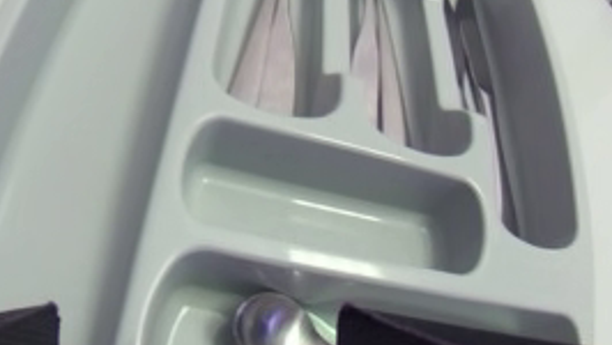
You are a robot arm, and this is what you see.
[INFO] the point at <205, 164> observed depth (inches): 8.2
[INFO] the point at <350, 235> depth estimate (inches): 8.9
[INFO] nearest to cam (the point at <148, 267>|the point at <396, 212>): point at <148, 267>
